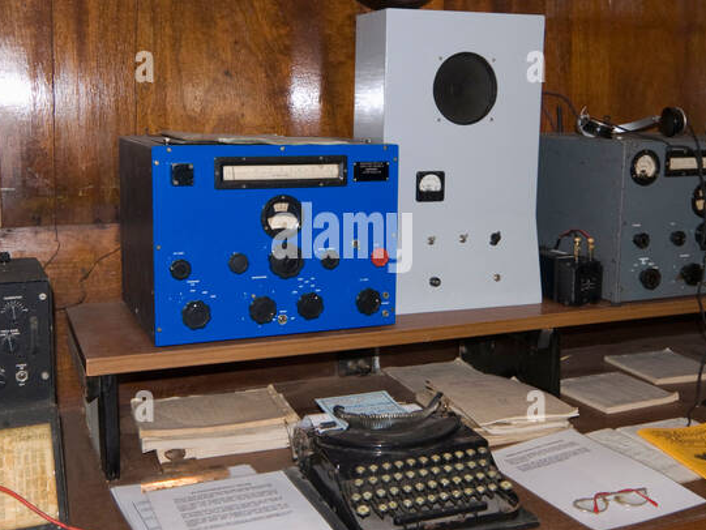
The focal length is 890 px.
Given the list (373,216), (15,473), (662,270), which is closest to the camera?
(15,473)

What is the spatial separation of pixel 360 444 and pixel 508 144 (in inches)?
30.2

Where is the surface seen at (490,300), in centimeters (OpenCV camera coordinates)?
(31, 8, 198)

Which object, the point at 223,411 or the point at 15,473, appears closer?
the point at 15,473

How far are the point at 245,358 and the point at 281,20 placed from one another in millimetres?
891

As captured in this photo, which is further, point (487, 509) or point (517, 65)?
point (517, 65)

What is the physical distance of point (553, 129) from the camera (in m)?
2.41

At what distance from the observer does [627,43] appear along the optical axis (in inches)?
98.3

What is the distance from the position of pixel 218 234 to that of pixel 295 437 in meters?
0.43

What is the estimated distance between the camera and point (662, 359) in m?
2.40

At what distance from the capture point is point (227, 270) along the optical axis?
5.36ft

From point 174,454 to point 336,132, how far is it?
0.89 metres

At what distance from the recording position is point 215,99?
82.2 inches

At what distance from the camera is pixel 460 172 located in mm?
1909

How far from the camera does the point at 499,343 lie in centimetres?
223

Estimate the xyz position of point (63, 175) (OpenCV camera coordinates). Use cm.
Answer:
(-64, -20, 197)

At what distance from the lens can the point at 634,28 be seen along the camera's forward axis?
2.50 metres

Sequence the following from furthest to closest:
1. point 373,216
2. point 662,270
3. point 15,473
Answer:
1. point 662,270
2. point 373,216
3. point 15,473

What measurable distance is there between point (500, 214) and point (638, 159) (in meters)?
0.33

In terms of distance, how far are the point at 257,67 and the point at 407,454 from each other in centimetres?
102

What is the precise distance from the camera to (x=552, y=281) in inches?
80.8

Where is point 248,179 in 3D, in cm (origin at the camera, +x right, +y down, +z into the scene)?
(-19, -15, 162)
